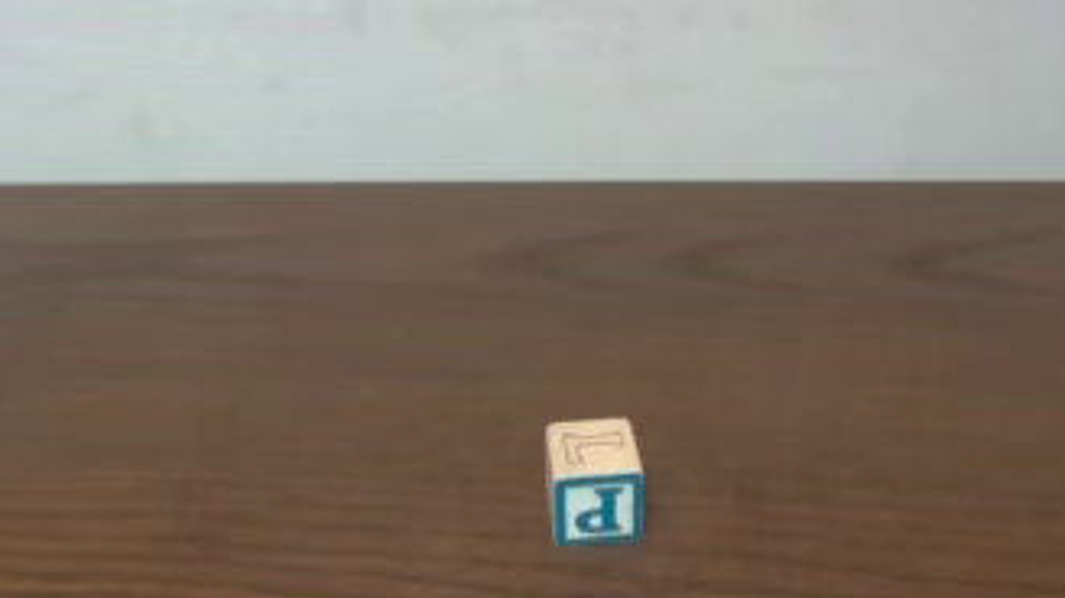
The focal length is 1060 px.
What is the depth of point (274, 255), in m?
0.551
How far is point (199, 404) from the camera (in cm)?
43.5
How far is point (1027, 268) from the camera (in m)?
0.520
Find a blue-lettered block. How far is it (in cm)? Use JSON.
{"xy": [595, 459], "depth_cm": 34.8}
